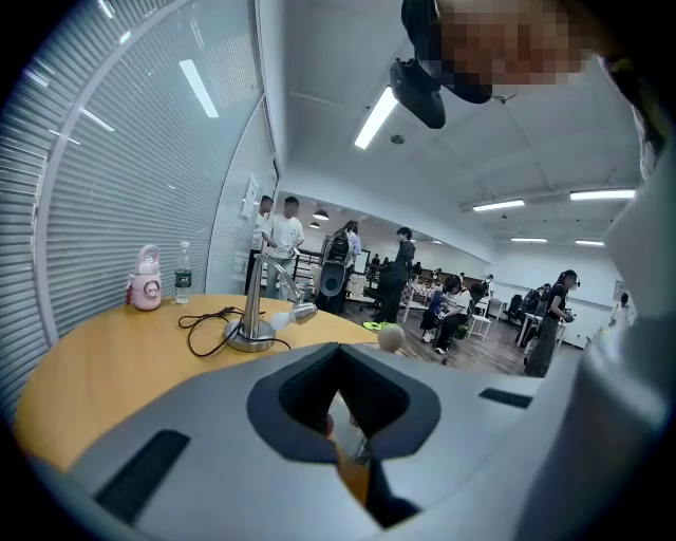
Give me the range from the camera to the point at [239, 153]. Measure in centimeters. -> 104.5 cm or so.
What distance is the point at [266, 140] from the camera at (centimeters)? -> I'd say 151.2 cm.
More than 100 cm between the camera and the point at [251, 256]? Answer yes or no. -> Yes
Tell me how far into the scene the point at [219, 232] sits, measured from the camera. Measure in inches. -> It's about 44.6 in away.
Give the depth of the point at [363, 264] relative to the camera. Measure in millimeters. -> The point at [363, 264] sits about 2800 mm away.
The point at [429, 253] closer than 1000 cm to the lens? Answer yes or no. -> Yes
